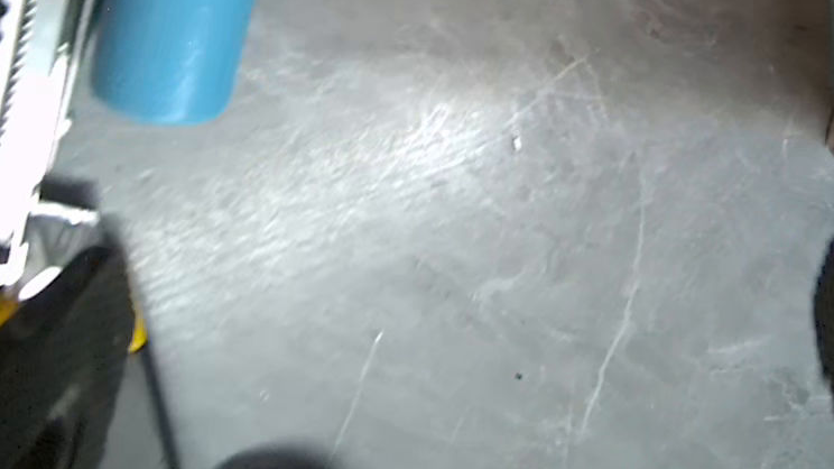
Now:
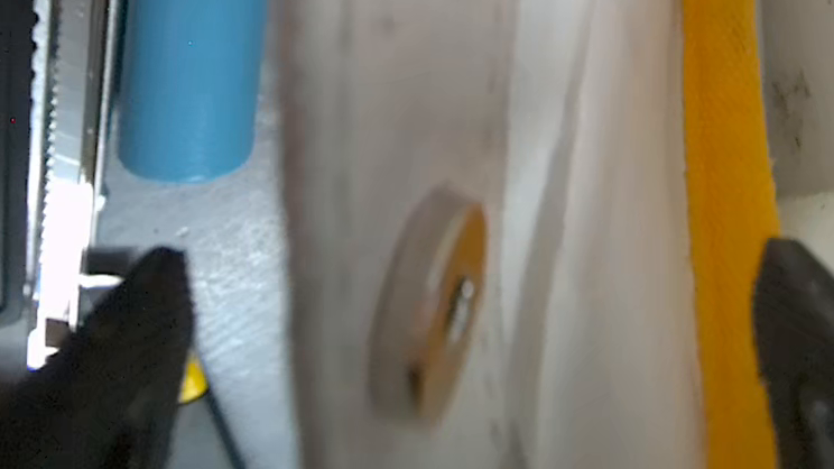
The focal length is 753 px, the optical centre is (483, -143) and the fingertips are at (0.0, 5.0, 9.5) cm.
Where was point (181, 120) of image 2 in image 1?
[163, 55]
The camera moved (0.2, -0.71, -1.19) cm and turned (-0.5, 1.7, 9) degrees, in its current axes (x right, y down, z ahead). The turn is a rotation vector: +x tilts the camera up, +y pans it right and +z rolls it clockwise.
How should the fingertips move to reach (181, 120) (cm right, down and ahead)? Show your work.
Match in image 1: (163, 55)
Lens distortion: small, but non-square pixels can throw off triangulation
Depth by eye ≈ 15.9 cm
Right of the camera ≈ -6.4 cm
Down from the camera ≈ 5.2 cm
From the fingertips = (right, down, depth) - fingertips = (-6.4, 5.2, 15.9) - (0.0, 5.0, 9.5) = (-6.4, 0.2, 6.4) cm
Between the fingers? no
